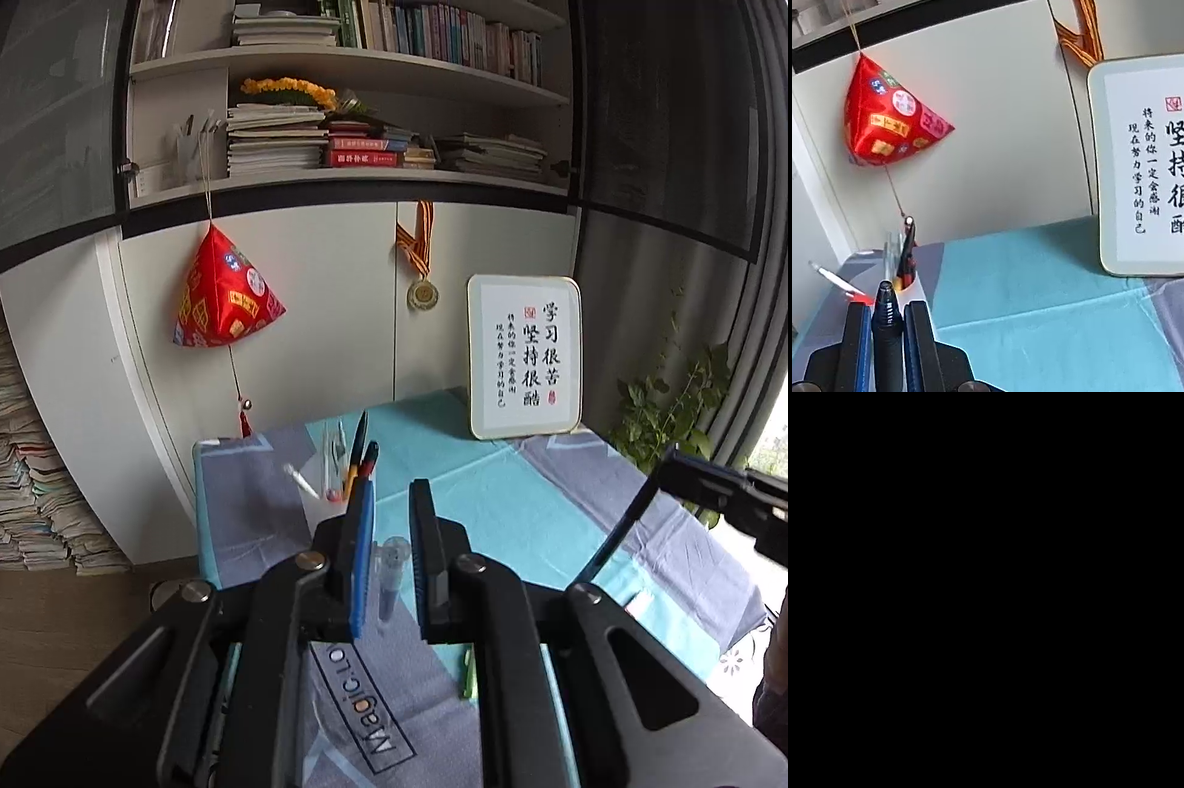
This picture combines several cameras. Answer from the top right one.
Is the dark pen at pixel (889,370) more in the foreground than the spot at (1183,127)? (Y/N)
Y.
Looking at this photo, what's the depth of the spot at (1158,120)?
The camera is 41.8 cm from the spot at (1158,120).
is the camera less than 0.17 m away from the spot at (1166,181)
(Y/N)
N.
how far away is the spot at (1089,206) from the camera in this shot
Maybe 79.8 cm.
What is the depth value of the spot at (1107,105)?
The depth is 44.1 cm.
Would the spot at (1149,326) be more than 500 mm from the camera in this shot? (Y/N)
N.
